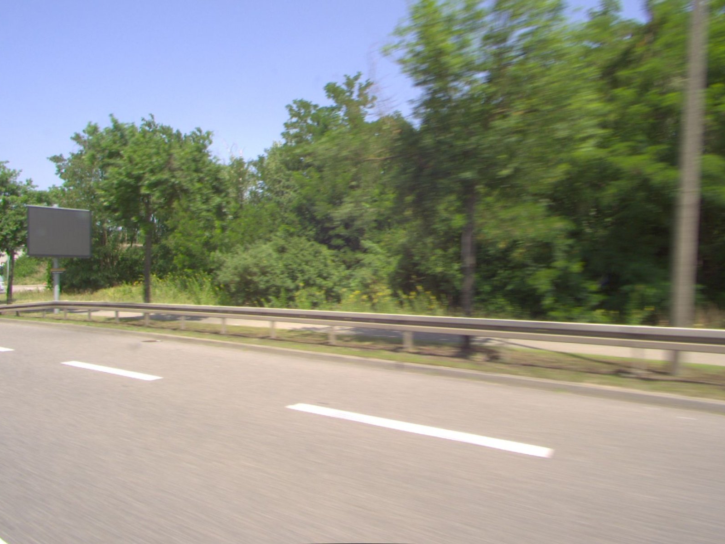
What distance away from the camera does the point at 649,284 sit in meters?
11.0

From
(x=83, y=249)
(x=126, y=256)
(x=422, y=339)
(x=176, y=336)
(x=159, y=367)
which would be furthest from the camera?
(x=126, y=256)

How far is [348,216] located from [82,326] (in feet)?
37.3

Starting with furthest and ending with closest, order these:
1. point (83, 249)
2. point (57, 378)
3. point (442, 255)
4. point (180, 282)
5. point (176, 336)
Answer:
1. point (180, 282)
2. point (83, 249)
3. point (442, 255)
4. point (176, 336)
5. point (57, 378)

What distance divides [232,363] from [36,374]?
3.22 m

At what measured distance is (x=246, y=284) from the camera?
20572 millimetres

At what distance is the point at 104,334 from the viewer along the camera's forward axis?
13.6 m

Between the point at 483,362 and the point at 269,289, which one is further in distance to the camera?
the point at 269,289

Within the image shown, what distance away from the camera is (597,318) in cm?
1127

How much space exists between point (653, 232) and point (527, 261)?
4.77 meters

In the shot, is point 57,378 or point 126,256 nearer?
point 57,378

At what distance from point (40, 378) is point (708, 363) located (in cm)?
1103

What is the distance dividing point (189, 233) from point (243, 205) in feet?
12.8

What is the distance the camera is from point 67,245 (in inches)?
799

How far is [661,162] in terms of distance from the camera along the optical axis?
10915 mm

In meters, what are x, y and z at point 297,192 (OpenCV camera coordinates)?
(-3.37, -3.94, 23.17)

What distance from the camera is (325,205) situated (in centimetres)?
1971

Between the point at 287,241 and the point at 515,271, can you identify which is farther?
the point at 287,241

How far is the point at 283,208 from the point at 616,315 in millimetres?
18198

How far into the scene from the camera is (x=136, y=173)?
13.9m

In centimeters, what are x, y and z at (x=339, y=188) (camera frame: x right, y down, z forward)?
(-104, -362, 2009)

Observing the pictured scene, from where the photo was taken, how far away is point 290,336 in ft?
38.7

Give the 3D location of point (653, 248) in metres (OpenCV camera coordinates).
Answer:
(7.94, -0.62, 12.26)
